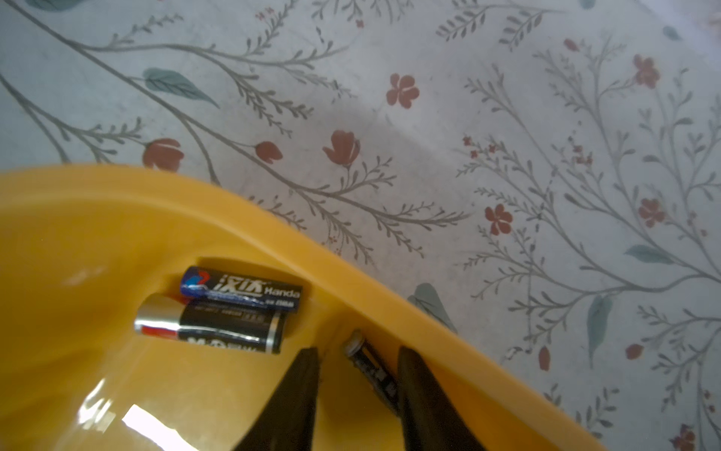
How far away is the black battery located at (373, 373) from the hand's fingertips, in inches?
The separation between the fingertips and the black battery located at (373, 373) measures 0.3in.
